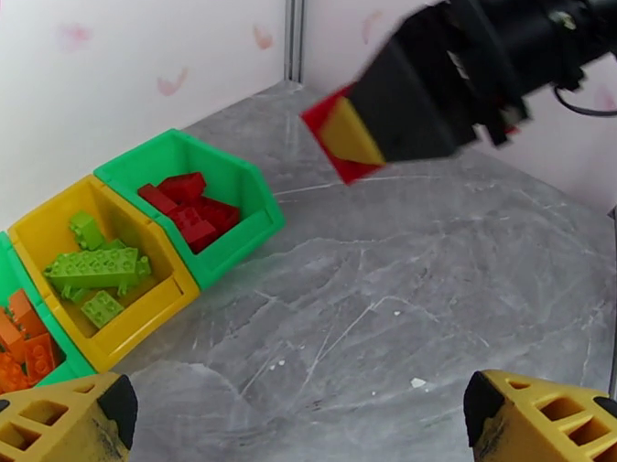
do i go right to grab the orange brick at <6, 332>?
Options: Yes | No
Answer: No
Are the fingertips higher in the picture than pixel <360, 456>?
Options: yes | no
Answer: yes
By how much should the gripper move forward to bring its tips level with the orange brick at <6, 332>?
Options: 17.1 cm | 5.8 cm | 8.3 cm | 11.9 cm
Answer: 11.9 cm
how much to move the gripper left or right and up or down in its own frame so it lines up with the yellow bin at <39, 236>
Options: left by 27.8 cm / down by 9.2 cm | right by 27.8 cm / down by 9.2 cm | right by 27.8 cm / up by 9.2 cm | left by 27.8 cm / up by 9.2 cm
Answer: left by 27.8 cm / down by 9.2 cm
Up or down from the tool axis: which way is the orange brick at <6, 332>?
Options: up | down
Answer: down
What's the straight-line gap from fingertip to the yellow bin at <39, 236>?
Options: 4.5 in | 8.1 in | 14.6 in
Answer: 14.6 in
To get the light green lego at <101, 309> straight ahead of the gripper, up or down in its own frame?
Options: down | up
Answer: down
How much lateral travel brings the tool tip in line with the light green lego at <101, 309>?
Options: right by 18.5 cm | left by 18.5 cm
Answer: left by 18.5 cm
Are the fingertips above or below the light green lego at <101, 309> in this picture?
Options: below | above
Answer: below
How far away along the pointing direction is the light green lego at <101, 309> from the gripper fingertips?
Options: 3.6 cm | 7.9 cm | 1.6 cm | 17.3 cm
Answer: 17.3 cm
